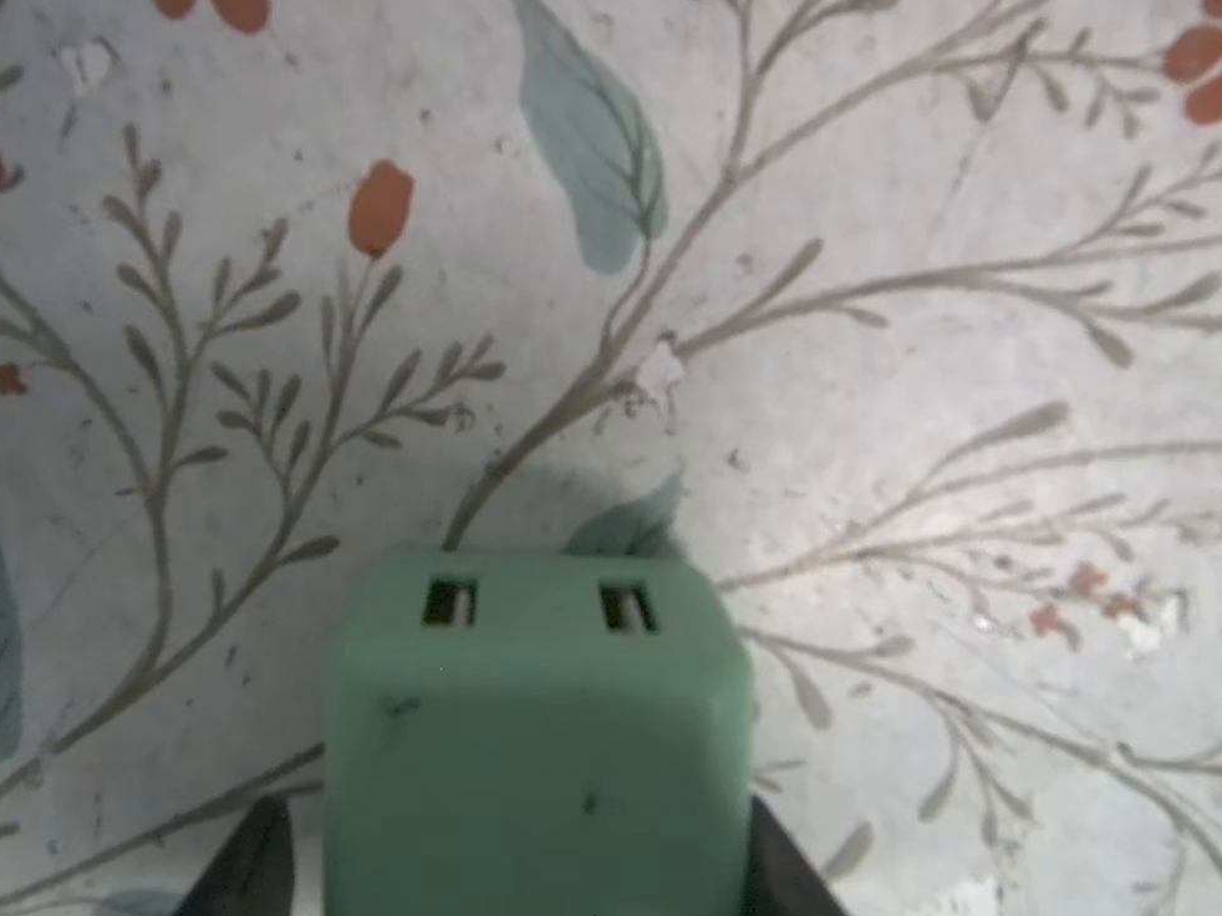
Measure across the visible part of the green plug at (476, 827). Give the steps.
True size ≈ 3.9 cm
Edge pixels: (327, 823), (747, 835)
Size in the image = sqrt((747 - 327)^2 + (835 - 823)^2) = 420 px
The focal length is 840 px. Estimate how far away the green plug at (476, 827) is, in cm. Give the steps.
Distance = focal length * true size / size in the image = 840 * 3.9 / 420 = 7.8 cm
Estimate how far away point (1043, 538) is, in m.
0.097
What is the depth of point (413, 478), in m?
0.097
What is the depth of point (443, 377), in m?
0.095
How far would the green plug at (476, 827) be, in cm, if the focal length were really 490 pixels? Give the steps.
Distance = focal length * true size / size in the image = 490 * 3.9 / 420 = 4.5 cm
